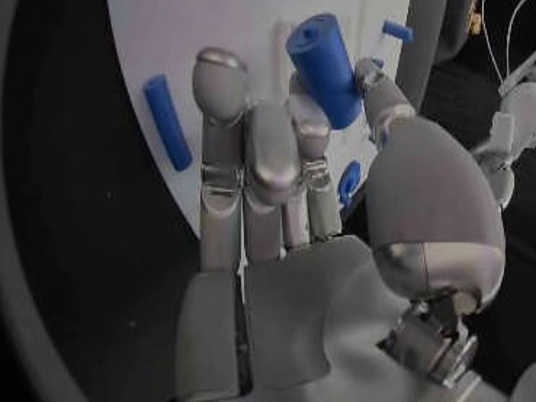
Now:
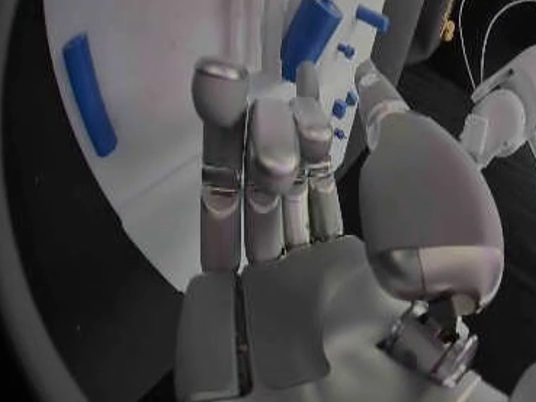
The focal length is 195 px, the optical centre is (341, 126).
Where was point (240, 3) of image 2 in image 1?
[285, 40]
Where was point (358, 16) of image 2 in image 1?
[384, 31]
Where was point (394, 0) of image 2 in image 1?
[417, 10]
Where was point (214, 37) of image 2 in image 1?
[266, 70]
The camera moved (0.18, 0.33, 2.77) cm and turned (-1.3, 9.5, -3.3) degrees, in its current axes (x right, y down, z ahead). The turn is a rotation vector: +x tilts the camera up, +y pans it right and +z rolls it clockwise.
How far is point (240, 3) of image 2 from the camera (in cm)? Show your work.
Same point in image 1: (285, 40)
Lens distortion: too large to triangulate
Depth by eye ≈ 11.2 cm
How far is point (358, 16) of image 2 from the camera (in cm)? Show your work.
Same point in image 1: (384, 31)
Lens distortion: too large to triangulate
Depth by eye ≈ 24.0 cm
